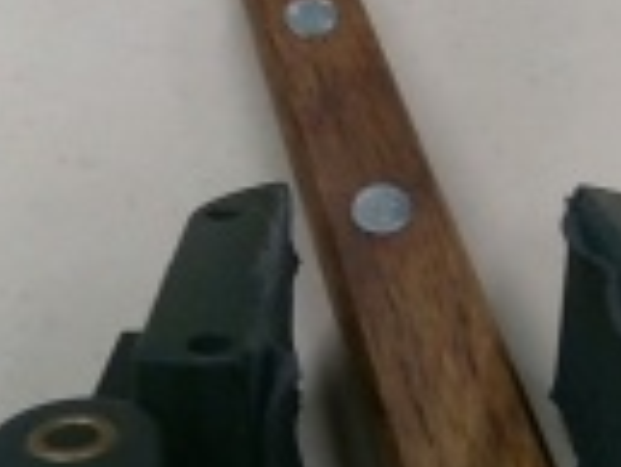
1. Find the depth of the wooden handle @ (435,392).
1. 20 mm
2. 9 mm
3. 42 mm
4. 91 mm
4
2. Measure the wooden handle @ (435,392) to the spot at pixel (36,79), straight line.
1. 99 mm
2. 141 mm
3. 70 mm
3
3. Check which of the spot at pixel (599,74) and the spot at pixel (440,272) is farther from the camera.
1. the spot at pixel (440,272)
2. the spot at pixel (599,74)
2
4. Can you tell me whether the spot at pixel (320,161) or the spot at pixel (36,79) is closer to the camera?
1. the spot at pixel (320,161)
2. the spot at pixel (36,79)
1
5. Distance from the spot at pixel (79,296) to the spot at pixel (469,228)?
1. 45 mm
2. 68 mm
1
6. Using depth, how far is the spot at pixel (320,161) from the spot at pixel (16,166)?
1. 26 mm
2. 42 mm
3. 69 mm
4. 16 mm
2
7. Tell me the distance from the camera to the spot at pixel (16,166).
1. 80 mm
2. 127 mm
2
